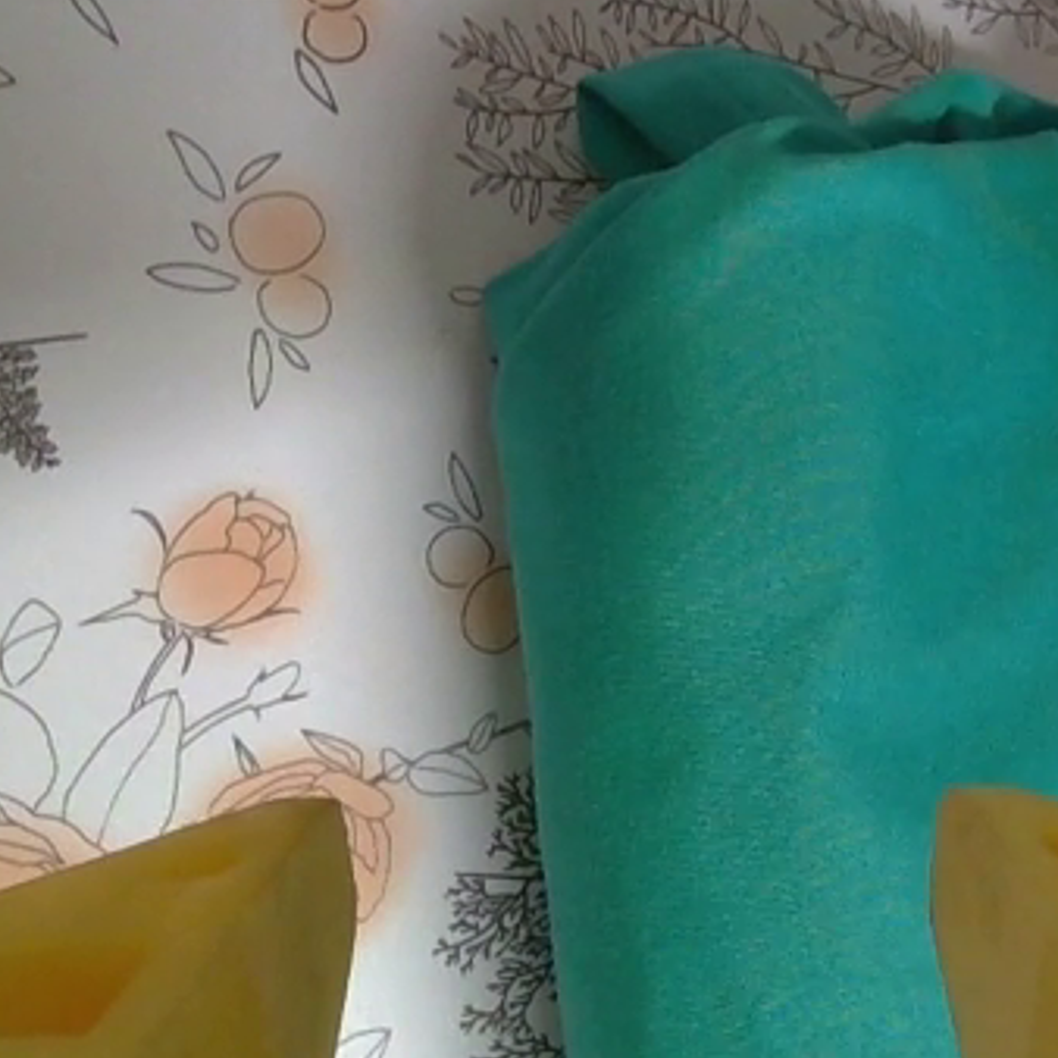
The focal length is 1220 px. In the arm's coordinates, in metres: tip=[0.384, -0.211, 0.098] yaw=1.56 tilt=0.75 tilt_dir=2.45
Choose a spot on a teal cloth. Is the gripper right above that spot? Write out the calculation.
Teal cloth: at (918, 480)
Where the gripper would land: (338, 721)
Gap right in the image ≈ 0.063 m
Gap up in the image ≈ 0.031 m
Image right, in the arm's axes = (cos(yaw), sin(yaw)) = (cos(1.56), sin(1.56)) = (0.011, 1.000)
Image up, in the arm's axes = (-sin(yaw), cos(yaw)) = (-1.000, 0.011)
Move = gap right × image right + gap up × image up = 0.063 × (0.011, 1.000) + 0.031 × (-1.000, 0.011) = (-0.030, 0.063) m
Goal = tip + move = (0.384, -0.211) + (-0.030, 0.063) = (0.354, -0.148) m
Distance to move = √((-0.030)² + 0.063²) = 0.070 m
Lined up (within 0.02 m)? 0.070 ≥ 0.02, so no
